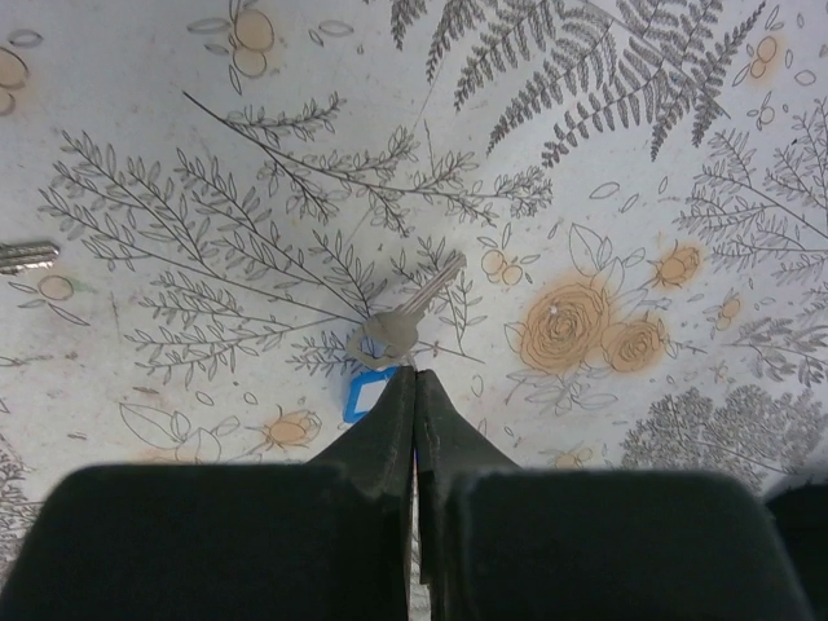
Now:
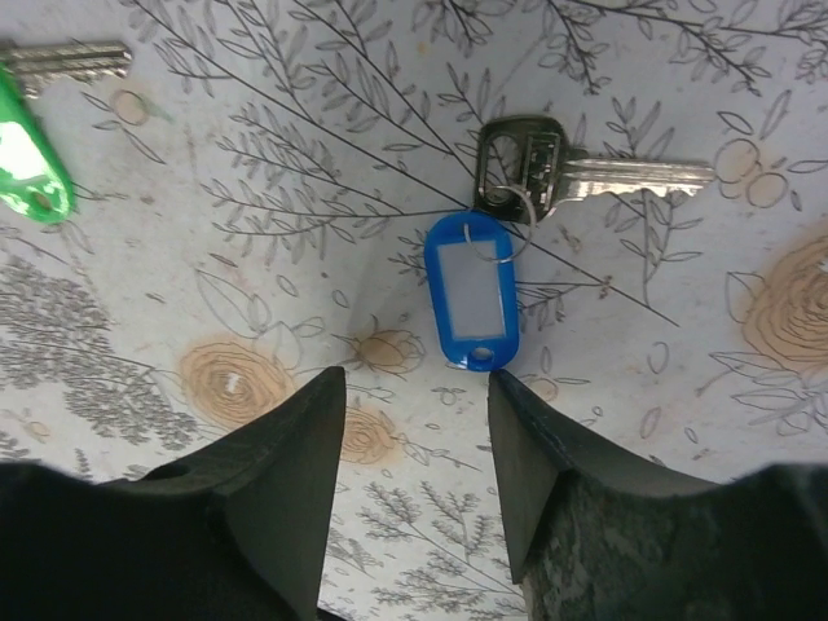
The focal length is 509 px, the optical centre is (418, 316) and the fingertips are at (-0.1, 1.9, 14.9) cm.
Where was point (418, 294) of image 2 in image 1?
[311, 382]
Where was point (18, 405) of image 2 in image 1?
out of view
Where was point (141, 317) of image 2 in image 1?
[61, 457]
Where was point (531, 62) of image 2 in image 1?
[365, 223]
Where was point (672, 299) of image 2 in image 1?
[477, 347]
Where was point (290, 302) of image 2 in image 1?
[208, 410]
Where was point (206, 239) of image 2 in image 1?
[129, 377]
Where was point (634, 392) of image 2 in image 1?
[468, 412]
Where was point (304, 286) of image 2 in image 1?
[219, 395]
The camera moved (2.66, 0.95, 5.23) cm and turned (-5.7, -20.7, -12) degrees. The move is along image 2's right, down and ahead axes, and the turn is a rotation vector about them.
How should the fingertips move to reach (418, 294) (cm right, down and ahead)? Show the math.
Same point in image 1: (311, 382)
Lens distortion: small
With the camera's turn undone = (311, 382) rotated by (5.7, 20.7, 12) degrees = (490, 326)
Parallax in x = 490 − 418 = 72 px
Pixels from centre = 490 − 418 = 72 px
Depth = (focal length × move right − pixels from centre × move ahead) / parallax = (509 × 2.66 − 72 × 5.23) / 72 = (1353.94 − 376.56) / 72 = 977.38 / 72 = 13.6 cm
Right of the camera = (x − centre x) × depth / focal length = (418 − 418) × 13.6 / 509 = 0.0 cm
Down from the camera = (y − centre y) × depth / focal length = (294 − 316) × 13.6 / 509 = -0.6 cm
Offset = (right, down, depth) − fingertips = (0.0, -0.6, 13.6) − (-0.1, 1.9, 14.9) = (0.1, -2.5, -1.3) cm
If I closed now, would that point be between the fingertips? no
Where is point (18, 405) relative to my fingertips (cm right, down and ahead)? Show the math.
Same point in image 1: out of view, so can't triangulate
Estimated depth ≈ 18.5 cm
Right of the camera ≈ -14.8 cm
Down from the camera ≈ 3.3 cm
Offset = (right, down, depth) − fingertips = (-14.8, 3.3, 18.5) − (-0.1, 1.9, 14.9) = (-14.7, 1.4, 3.6) cm
If I closed now, would that point be between the fingertips? no
